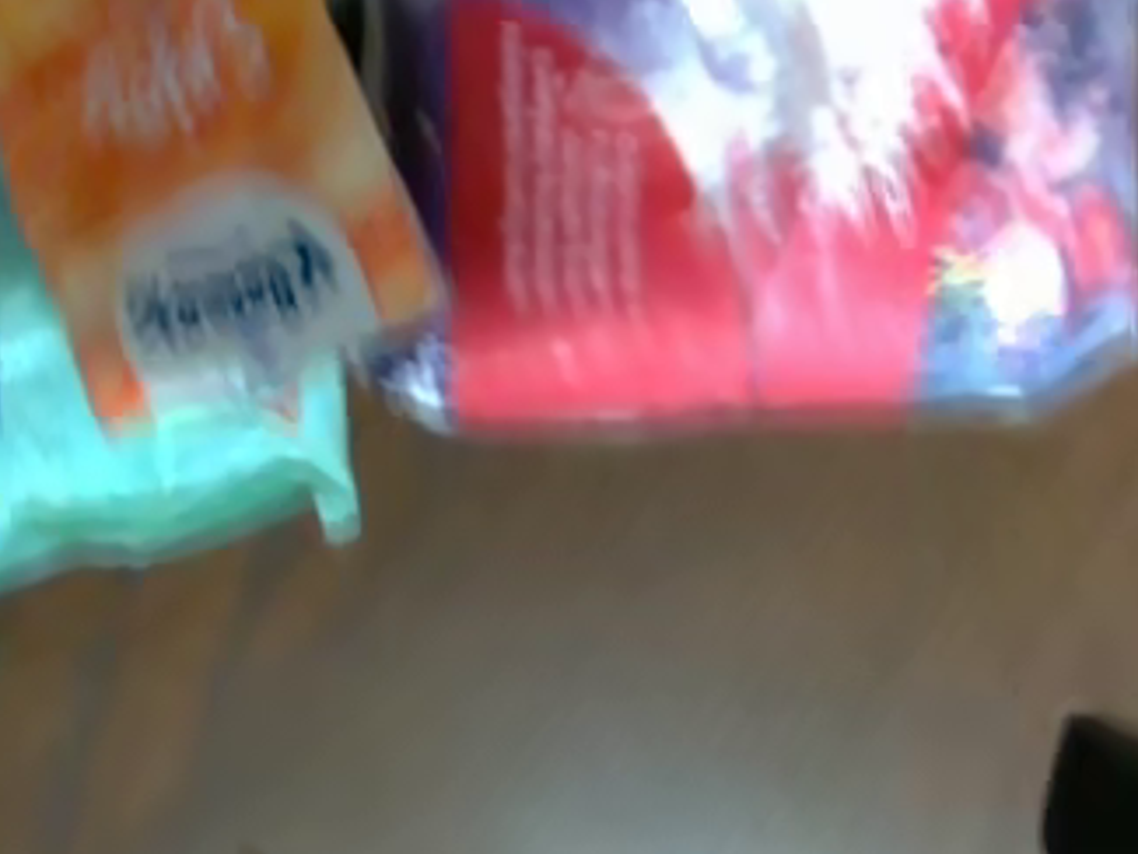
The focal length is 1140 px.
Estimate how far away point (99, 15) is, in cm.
15.5
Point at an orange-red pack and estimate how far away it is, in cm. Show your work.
Location: (222, 225)
Edge pixels: (6, 170), (342, 51)
Span in pixels = sqrt((342 - 6)^2 + (170 - 51)^2) = 356 px
Actual span: about 5.0 cm
Depth = focal length * actual span / span in pixels = 1140 * 5.0 / 356 = 16.0 cm
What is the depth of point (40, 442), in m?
0.17
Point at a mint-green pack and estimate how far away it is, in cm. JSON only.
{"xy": [26, 498], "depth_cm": 17.7}
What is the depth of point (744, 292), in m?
0.17
